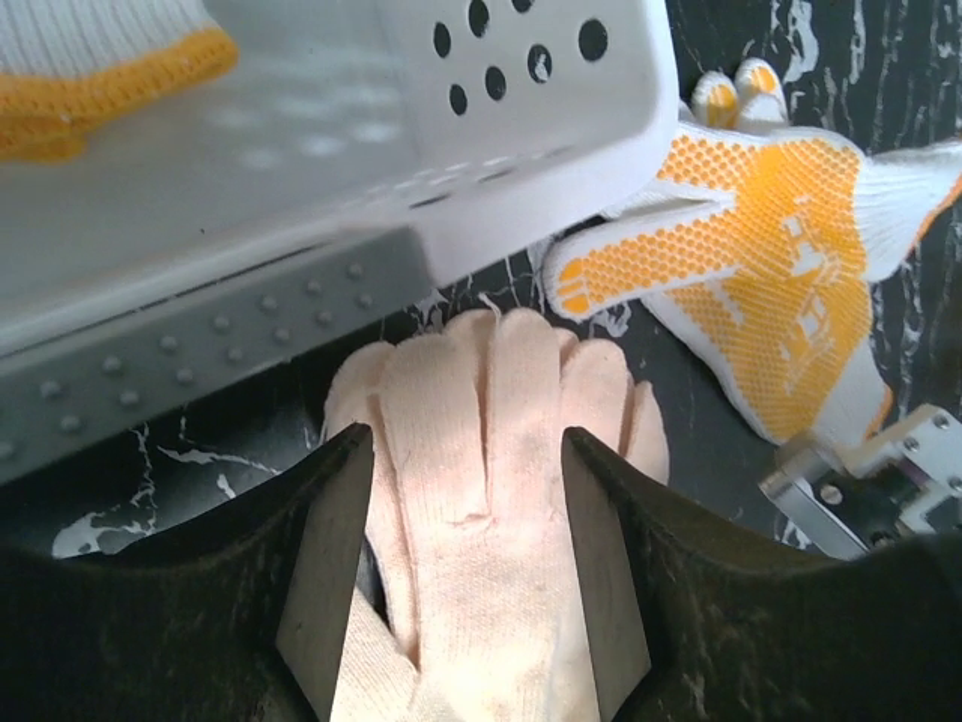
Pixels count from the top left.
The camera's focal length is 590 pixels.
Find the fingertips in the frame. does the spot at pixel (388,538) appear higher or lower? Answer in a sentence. The spot at pixel (388,538) is lower in the frame.
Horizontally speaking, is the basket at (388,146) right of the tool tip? no
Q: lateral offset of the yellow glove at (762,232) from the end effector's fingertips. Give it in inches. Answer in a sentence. Centering the tool tip on the yellow glove at (762,232) calls for a sideways translation of 4.6in to the right.
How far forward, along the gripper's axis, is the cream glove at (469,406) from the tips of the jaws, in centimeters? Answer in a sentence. The along-axis distance from the fingertips to the cream glove at (469,406) works out to 2.3cm.
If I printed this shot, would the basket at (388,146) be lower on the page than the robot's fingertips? No.
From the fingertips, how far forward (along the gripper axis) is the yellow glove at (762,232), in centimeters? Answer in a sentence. The axial distance from the jaws to the yellow glove at (762,232) is 11.0cm.
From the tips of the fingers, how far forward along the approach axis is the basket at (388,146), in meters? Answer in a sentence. The axial distance from the jaws to the basket at (388,146) is 0.071m.
